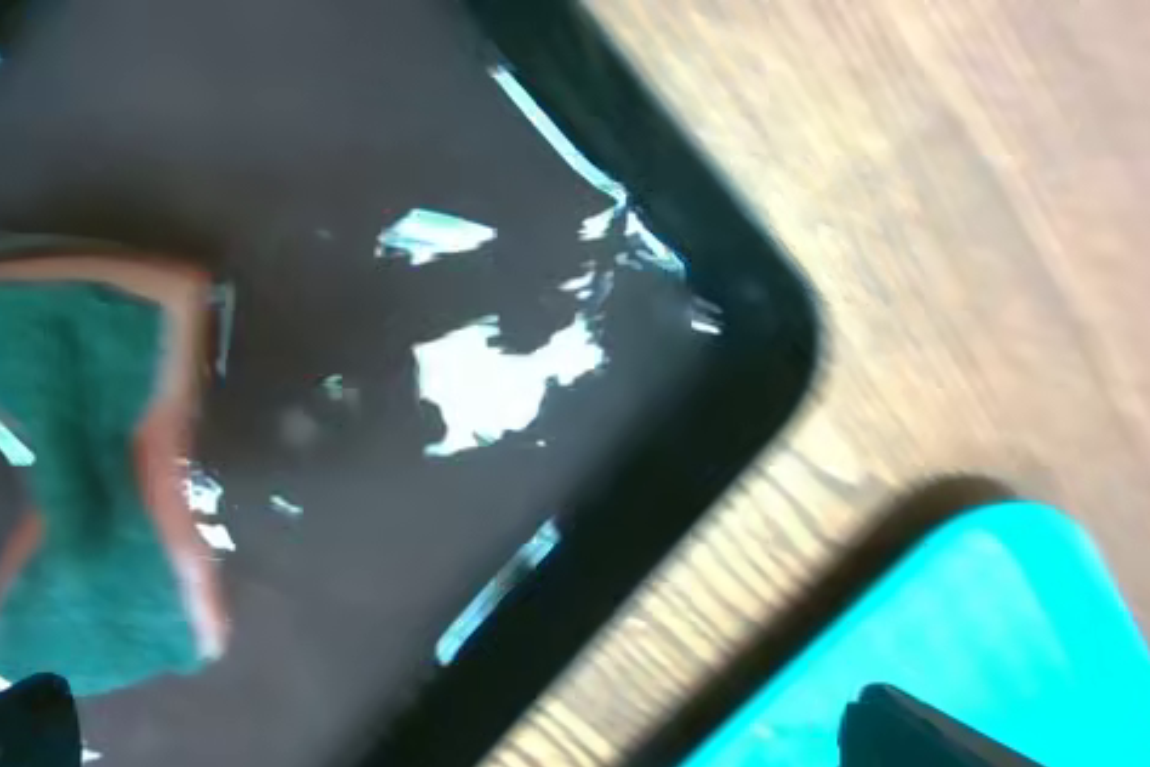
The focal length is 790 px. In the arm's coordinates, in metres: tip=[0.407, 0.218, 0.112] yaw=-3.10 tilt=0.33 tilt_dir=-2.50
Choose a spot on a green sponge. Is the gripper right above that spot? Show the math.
Green sponge: at (83, 510)
Spot straight below the gripper: (335, 454)
Gap right in the picture ≈ -0.056 m
Gap up in the picture ≈ -0.001 m
Picture right, in the arm's axes = (cos(yaw), sin(yaw)) = (cos(-3.10), sin(-3.10)) = (-0.999, -0.042)
Picture up, in the arm's axes = (-sin(yaw), cos(yaw)) = (0.042, -0.999)
Move = gap right × picture right + gap up × picture up = -0.056 × (-0.999, -0.042) + (-0.001) × (0.042, -0.999) = (0.056, 0.003) m
New position = tip + move = (0.407, 0.218) + (0.056, 0.003) = (0.463, 0.221) m
Length of the move = √(0.056² + 0.003²) = 0.056 m
Lined up (within 0.02 m)? 0.056 ≥ 0.02, so no
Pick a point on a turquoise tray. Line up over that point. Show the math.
Turquoise tray: at (1005, 651)
Spot straight below the gripper: (335, 454)
Gap right in the picture ≈ 0.242 m
Gap up in the picture ≈ -0.093 m
Picture right, in the arm's axes = (cos(yaw), sin(yaw)) = (cos(-3.10), sin(-3.10)) = (-0.999, -0.042)
Picture up, in the arm's axes = (-sin(yaw), cos(yaw)) = (0.042, -0.999)
Move = gap right × picture right + gap up × picture up = 0.242 × (-0.999, -0.042) + (-0.093) × (0.042, -0.999) = (-0.246, 0.083) m
New position = tip + move = (0.407, 0.218) + (-0.246, 0.083) = (0.161, 0.301) m
Length of the move = √((-0.246)² + 0.083²) = 0.260 m
Lined up to begin with (within 0.02 m)? 0.260 ≥ 0.02, so no
